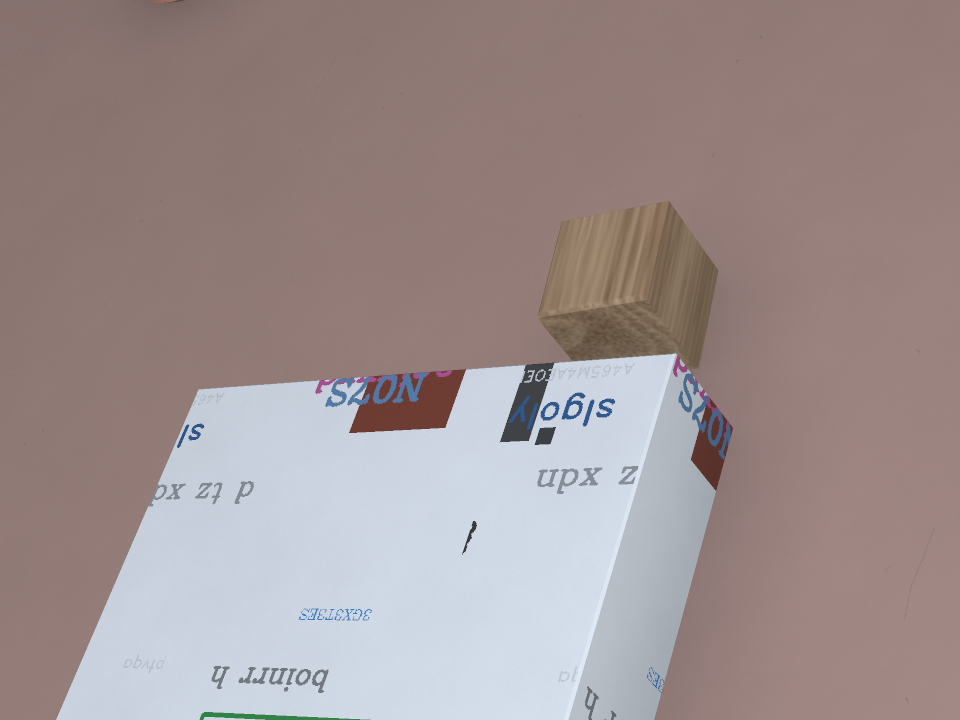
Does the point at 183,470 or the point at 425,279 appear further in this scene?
the point at 425,279

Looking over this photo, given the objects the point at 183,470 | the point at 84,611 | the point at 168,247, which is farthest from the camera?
the point at 168,247

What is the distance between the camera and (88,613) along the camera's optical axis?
69.7cm

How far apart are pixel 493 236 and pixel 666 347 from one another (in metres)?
0.113

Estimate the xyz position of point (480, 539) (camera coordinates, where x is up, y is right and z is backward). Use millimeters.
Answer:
(-49, 0, -566)

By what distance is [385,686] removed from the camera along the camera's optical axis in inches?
21.74

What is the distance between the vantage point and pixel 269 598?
23.47 inches

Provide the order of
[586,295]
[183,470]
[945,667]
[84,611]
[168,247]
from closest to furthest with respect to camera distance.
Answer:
[945,667]
[586,295]
[183,470]
[84,611]
[168,247]

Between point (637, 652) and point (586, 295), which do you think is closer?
point (637, 652)

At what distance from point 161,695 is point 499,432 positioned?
12.5 centimetres

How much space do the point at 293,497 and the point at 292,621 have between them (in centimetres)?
4.6

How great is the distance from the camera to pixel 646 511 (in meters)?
0.552

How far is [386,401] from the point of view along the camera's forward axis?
0.621 m

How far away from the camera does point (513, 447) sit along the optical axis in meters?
0.581

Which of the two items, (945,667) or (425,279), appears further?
(425,279)

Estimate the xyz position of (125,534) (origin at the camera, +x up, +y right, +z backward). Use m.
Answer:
(-0.060, -0.123, -0.712)

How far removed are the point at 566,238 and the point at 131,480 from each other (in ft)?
0.651

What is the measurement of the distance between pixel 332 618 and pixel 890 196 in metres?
0.209

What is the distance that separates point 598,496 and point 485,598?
0.134ft

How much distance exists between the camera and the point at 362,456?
0.612 metres

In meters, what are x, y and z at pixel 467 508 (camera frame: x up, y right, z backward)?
(-0.042, -0.004, -0.576)

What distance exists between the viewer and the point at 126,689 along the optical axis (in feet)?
1.984

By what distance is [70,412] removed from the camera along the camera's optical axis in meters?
0.772
